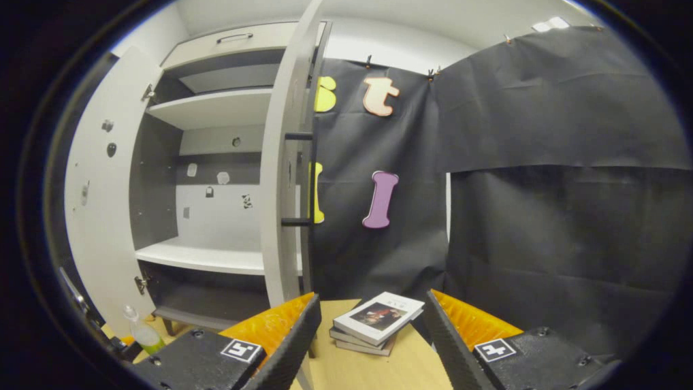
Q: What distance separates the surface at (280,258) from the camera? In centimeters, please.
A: About 18.7 centimeters from the camera.
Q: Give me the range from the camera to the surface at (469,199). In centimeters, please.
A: 83.4 centimeters, roughly.
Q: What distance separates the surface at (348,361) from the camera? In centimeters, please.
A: Estimated at 47.6 centimeters.
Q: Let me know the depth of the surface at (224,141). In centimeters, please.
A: 64.2 centimeters from the camera.
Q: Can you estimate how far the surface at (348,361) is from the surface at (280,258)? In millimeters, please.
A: roughly 585 millimeters
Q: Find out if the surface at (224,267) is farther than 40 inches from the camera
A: Nope
